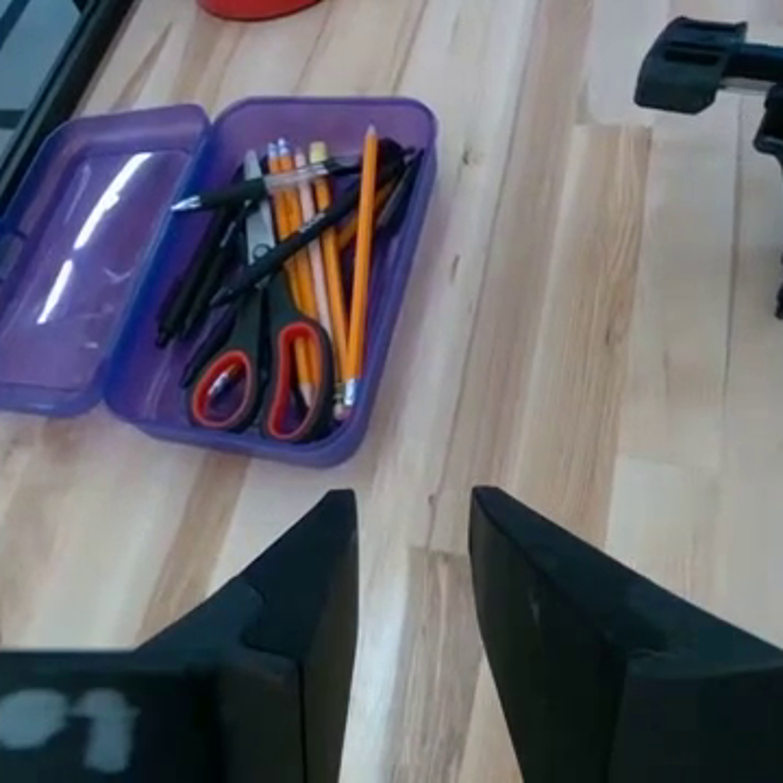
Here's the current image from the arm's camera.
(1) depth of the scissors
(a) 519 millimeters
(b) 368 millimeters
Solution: b
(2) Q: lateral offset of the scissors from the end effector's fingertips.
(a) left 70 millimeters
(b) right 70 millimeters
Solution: a
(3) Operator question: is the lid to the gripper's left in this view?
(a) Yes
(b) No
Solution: a
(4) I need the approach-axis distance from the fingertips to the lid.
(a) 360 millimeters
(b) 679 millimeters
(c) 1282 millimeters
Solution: a
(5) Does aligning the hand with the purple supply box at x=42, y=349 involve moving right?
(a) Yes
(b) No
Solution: b
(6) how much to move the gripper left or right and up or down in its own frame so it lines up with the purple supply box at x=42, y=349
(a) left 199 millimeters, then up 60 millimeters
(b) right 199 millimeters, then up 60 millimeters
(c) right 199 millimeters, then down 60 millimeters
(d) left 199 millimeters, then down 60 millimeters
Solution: d
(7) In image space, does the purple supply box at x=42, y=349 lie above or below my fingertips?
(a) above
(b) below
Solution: a
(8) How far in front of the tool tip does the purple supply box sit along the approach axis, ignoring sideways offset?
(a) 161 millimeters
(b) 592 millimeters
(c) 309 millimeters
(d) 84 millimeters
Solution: c
